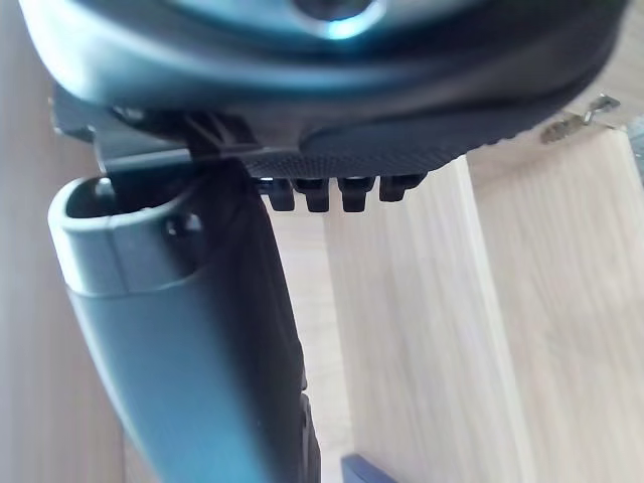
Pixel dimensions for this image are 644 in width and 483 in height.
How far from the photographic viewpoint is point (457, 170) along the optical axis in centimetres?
32.4

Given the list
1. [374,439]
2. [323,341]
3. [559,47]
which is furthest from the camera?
[323,341]

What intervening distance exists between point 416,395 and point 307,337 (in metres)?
0.23

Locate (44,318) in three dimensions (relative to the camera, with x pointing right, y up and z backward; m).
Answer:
(-0.253, -0.065, -0.264)

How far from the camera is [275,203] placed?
118mm

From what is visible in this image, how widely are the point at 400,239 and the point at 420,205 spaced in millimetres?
57

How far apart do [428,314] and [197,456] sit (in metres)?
0.35

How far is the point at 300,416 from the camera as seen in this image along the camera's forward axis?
0.248ft

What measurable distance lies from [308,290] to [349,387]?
0.19m

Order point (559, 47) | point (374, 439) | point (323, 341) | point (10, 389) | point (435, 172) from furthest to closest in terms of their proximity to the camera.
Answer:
point (323, 341), point (374, 439), point (435, 172), point (10, 389), point (559, 47)

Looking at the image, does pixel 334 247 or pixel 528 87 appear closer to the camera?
pixel 528 87

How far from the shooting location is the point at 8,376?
0.703 ft

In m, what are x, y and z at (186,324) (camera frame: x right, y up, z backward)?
(-0.024, -0.013, -0.050)

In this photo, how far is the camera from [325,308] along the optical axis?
59.1cm

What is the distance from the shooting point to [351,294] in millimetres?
541

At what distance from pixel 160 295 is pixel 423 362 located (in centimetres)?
39.1

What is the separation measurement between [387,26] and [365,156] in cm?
2.6

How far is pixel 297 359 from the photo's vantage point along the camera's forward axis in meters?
0.08

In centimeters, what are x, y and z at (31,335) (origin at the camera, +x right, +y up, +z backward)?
(-24.6, -7.5, -24.5)

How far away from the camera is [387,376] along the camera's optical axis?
0.45 meters

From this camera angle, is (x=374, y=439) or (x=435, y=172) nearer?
(x=435, y=172)

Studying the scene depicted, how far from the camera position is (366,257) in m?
0.49

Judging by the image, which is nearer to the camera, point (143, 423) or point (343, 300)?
point (143, 423)
